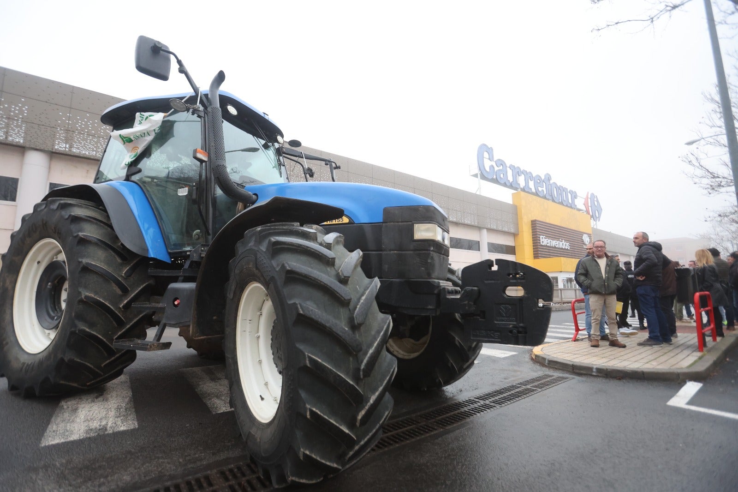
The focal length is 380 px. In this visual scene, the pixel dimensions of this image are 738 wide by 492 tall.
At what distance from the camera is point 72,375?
2.89 metres

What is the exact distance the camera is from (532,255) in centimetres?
3466

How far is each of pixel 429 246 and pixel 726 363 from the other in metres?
5.83

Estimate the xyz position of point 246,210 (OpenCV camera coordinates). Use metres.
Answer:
(-0.73, -0.21, 2.23)

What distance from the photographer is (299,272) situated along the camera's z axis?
1742 millimetres

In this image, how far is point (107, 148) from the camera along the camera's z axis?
4.15 meters

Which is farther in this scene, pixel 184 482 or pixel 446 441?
pixel 446 441

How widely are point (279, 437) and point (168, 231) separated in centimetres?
233

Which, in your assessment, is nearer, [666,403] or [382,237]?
[382,237]

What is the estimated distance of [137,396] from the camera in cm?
343

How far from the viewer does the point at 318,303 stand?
1.72 meters

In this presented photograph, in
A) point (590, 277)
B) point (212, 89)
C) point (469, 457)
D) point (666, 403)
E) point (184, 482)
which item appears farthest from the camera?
point (590, 277)

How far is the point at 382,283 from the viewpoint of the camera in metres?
2.63

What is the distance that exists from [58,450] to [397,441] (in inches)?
83.1

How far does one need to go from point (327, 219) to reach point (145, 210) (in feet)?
5.95

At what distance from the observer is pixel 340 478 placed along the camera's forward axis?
2039 millimetres

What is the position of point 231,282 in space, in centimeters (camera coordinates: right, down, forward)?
(-81, 22, 222)

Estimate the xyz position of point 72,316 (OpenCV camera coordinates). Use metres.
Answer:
(-2.22, 0.53, 2.80)

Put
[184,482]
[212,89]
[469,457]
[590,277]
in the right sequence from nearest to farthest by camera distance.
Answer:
[184,482] < [469,457] < [212,89] < [590,277]

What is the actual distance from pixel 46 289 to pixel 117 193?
122cm

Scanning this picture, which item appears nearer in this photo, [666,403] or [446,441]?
[446,441]

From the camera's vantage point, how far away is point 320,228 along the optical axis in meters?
2.41

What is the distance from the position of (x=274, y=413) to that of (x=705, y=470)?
8.15ft
